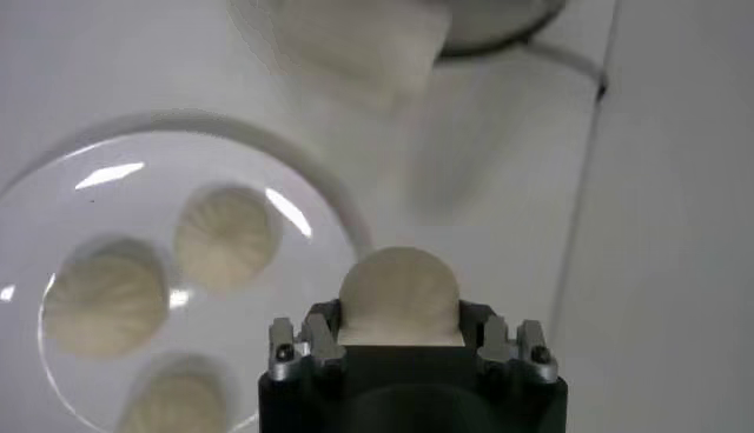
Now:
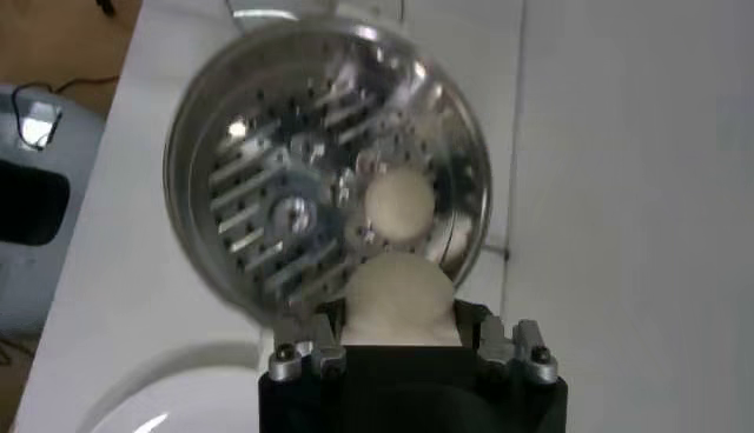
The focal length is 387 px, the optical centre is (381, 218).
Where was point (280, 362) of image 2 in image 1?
on the gripper
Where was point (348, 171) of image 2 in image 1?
out of view
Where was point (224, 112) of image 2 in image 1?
out of view
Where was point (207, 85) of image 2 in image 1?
out of view
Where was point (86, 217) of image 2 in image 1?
out of view
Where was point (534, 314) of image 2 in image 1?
[592, 213]
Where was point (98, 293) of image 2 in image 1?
[63, 26]
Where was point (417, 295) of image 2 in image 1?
moved
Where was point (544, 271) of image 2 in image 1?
[619, 163]
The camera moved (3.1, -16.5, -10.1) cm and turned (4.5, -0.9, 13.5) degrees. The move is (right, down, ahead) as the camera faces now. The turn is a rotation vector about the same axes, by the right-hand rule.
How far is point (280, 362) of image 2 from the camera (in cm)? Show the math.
In image 1: it moves with the camera, so can't triangulate
Depth by eye ≈ 14.3 cm
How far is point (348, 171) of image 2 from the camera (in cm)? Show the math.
In image 1: out of view, so can't triangulate
Depth by eye ≈ 41.6 cm
